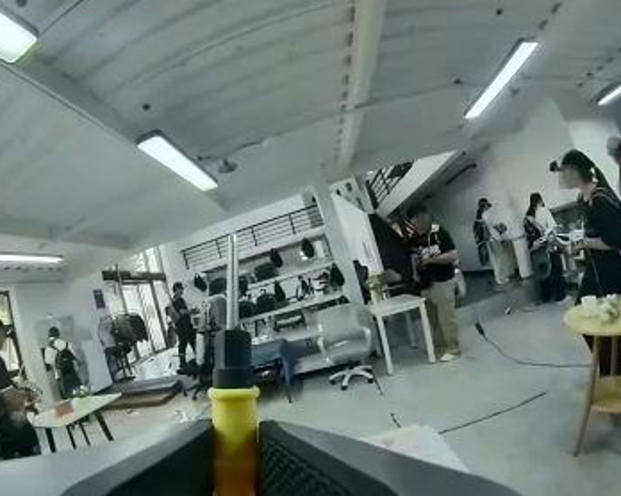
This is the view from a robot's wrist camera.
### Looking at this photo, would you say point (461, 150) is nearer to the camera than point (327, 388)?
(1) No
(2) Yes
1

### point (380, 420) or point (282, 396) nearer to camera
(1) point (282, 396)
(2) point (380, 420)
2

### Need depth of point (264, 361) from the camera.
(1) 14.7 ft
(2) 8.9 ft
2

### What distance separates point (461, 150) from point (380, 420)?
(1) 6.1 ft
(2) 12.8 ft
2

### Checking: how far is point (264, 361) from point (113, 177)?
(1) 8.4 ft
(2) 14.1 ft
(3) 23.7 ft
1

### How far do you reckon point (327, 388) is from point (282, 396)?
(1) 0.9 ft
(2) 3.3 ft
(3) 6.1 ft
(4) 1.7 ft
4

